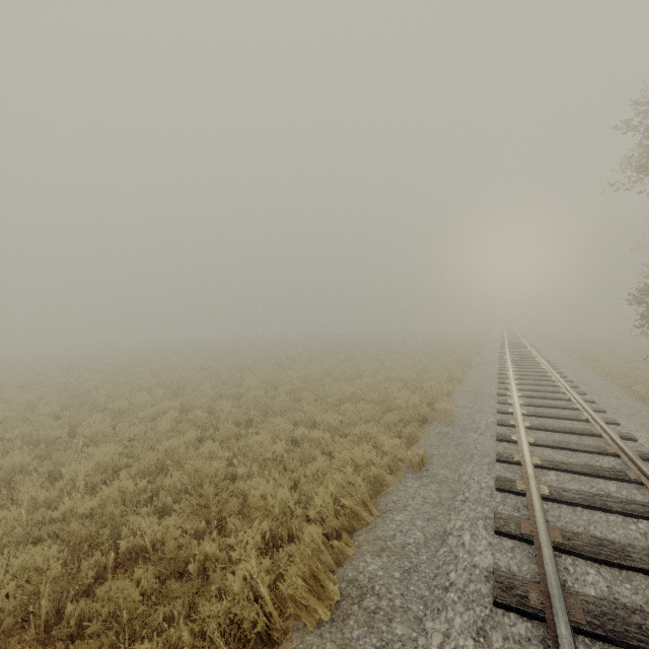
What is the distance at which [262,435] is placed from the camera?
25.7 ft

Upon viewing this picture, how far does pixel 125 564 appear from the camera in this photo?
4.44 metres

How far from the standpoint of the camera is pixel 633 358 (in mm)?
20344

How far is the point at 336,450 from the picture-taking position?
699 cm

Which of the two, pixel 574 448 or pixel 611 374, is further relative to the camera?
pixel 611 374

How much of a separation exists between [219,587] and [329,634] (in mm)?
1414

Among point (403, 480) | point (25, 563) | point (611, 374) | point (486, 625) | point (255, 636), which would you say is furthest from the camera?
point (611, 374)

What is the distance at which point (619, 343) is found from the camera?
29.8 meters

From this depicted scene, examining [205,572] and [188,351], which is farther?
[188,351]

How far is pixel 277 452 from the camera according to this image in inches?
275

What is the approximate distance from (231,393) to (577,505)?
11120mm

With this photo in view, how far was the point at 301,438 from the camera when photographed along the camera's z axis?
8.28 m

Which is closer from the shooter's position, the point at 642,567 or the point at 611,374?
the point at 642,567

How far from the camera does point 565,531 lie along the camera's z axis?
378 centimetres

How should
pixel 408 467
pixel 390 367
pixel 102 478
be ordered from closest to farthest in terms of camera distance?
pixel 408 467, pixel 102 478, pixel 390 367

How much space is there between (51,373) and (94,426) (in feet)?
48.6

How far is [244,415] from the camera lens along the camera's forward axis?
10.7 meters

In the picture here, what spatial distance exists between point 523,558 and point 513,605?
0.79 m

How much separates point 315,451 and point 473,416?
460 centimetres

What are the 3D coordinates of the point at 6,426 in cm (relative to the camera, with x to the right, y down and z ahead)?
(-881, 282, 899)

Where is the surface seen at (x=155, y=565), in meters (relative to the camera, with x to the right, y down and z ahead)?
(-2.12, 3.02, 4.07)

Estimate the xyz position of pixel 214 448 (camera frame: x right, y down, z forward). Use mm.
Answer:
(-2465, 2783, 7270)

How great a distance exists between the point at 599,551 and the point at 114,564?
19.7ft
